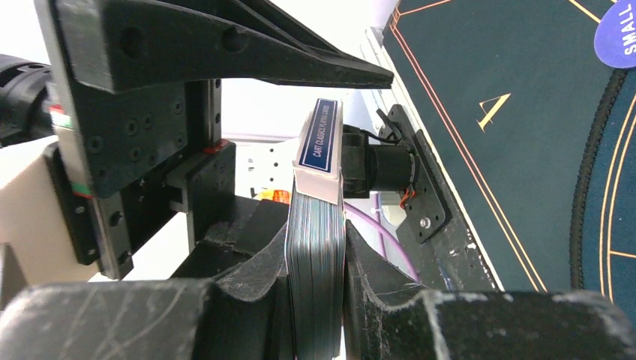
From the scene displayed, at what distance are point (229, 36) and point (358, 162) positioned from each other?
0.28 m

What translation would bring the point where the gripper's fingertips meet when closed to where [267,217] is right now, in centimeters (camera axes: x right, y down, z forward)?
(-3.2, -0.7, 4.6)

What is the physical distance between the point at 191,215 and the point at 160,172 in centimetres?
2.8

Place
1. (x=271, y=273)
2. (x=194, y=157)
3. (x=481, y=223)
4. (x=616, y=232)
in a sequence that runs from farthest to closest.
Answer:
(x=481, y=223)
(x=616, y=232)
(x=194, y=157)
(x=271, y=273)

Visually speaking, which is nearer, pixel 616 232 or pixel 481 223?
pixel 616 232

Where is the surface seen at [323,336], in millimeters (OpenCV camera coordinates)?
(0, 46, 98)

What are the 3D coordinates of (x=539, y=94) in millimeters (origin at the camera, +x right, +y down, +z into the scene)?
(178, -74, 266)

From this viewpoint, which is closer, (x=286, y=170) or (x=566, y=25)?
(x=566, y=25)

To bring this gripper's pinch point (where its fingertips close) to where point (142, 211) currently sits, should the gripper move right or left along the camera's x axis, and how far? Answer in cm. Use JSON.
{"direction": "left", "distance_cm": 7.8}

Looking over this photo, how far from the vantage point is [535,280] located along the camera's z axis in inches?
10.58

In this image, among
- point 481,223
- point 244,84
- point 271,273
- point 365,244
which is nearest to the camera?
point 271,273

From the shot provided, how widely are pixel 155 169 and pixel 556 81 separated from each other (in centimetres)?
28.9

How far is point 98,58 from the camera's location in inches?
3.10

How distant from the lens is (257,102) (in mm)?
672

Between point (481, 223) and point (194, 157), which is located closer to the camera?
point (194, 157)

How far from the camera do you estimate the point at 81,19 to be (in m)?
0.07

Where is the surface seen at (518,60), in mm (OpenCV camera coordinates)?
(172, -110, 285)

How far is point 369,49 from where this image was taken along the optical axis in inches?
23.12

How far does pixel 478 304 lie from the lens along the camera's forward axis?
0.03 metres

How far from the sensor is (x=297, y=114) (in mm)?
712

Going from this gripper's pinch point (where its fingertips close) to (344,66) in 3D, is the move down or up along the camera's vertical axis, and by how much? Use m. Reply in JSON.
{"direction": "up", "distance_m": 0.075}

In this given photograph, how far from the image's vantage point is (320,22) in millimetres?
567

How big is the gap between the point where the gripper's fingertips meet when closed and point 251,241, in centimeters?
4.6

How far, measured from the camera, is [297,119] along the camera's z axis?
0.72 metres

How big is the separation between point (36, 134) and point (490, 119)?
33.9 cm

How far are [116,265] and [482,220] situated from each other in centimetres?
31.2

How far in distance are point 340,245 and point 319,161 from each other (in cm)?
3.6
